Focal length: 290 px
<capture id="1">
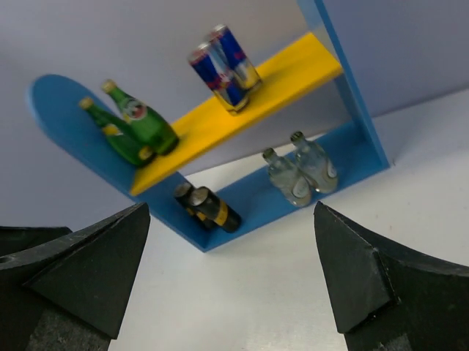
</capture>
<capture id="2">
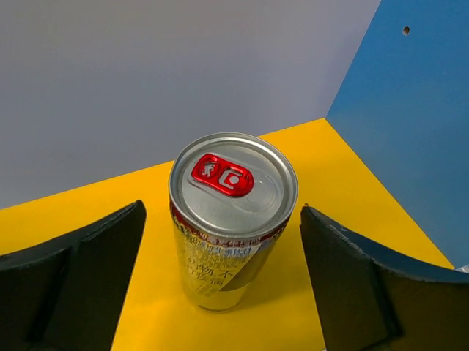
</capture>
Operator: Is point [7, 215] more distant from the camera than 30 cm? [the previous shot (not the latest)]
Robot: yep
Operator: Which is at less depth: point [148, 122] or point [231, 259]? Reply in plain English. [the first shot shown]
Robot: Point [148, 122] is closer.
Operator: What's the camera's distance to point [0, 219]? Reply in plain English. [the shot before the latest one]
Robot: It's roughly 73.5 cm from the lens.
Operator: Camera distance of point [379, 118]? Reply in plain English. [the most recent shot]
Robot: Its depth is about 27.7 cm.
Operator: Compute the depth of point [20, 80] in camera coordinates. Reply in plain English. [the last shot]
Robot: 29.5 cm.
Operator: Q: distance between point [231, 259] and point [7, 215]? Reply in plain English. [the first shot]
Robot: 59.9 cm or so.
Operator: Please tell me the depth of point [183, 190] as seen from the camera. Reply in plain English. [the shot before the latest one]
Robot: Point [183, 190] sits about 72.8 cm away.
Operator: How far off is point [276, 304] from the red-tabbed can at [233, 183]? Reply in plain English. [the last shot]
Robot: The distance is about 14.3 cm.
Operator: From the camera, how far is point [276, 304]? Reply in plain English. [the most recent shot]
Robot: Estimated at 21.5 cm.
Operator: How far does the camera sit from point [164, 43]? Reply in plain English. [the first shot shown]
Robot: It's roughly 70.6 cm from the lens.
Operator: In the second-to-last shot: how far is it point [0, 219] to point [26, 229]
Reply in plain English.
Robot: Approximately 55.2 cm.
